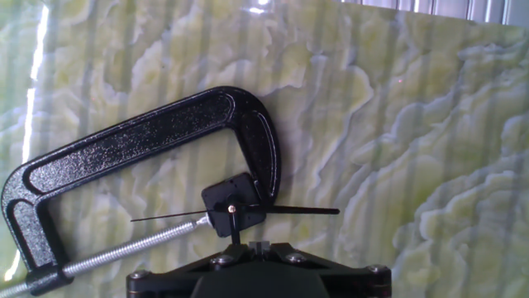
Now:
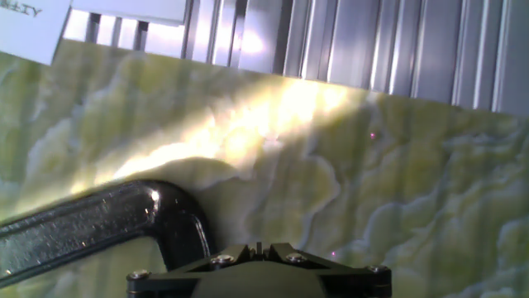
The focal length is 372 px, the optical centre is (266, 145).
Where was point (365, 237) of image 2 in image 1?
[393, 130]
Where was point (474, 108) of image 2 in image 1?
[486, 21]
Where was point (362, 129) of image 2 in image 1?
[392, 42]
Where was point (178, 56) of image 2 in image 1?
out of view
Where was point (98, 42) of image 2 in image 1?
out of view
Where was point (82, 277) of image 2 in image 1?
[178, 162]
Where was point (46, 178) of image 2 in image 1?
[147, 88]
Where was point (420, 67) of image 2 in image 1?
out of view
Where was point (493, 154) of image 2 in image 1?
[501, 61]
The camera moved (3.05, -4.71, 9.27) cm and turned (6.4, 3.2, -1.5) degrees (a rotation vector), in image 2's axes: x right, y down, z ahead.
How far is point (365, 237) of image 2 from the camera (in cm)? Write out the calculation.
Same point in image 1: (393, 130)
Lens distortion: small
Corrected for the turn = (393, 130) rotated by (-6.4, -3.2, 1.5) degrees = (370, 175)
Disparity in y = 175 - 237 = -62 px
Pixels from centre = 175 - 145 = 30 px
Depth = (focal length × move down - pixels from centre × move ahead) / disparity = (372 × (-4.71) - 30 × 9.27) / (-62) = (-1752.12 - 278.1) / (-62) = -2030.22 / (-62) = 32.7 cm
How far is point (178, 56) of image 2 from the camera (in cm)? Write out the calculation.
Same point in image 1: out of view, so can't triangulate
Estimated depth ≈ 32.1 cm
